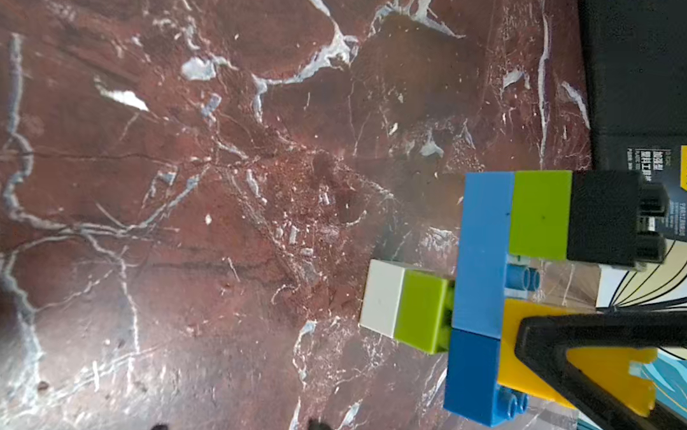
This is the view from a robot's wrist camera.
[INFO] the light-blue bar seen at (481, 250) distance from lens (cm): 20.2
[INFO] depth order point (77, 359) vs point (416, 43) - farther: point (416, 43)
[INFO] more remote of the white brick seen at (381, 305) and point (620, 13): point (620, 13)
